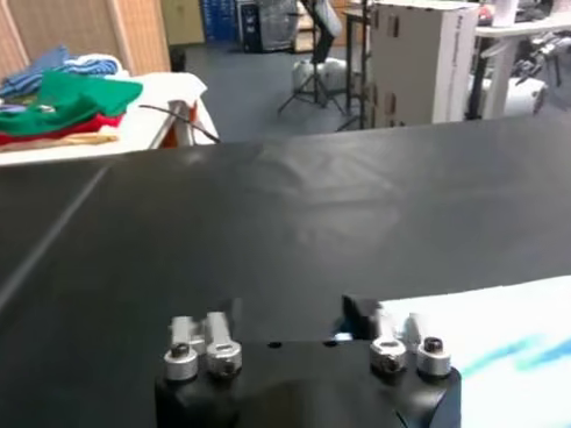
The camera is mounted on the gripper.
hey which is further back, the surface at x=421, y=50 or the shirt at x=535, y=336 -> The surface at x=421, y=50.
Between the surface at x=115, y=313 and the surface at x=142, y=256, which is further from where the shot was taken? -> The surface at x=142, y=256.
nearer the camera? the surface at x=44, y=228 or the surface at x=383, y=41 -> The surface at x=44, y=228.
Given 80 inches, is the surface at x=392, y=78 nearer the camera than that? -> Yes.
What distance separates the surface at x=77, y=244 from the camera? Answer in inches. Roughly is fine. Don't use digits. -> Fifteen inches.
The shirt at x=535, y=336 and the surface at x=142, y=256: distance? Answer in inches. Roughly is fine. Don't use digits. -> Twelve inches.
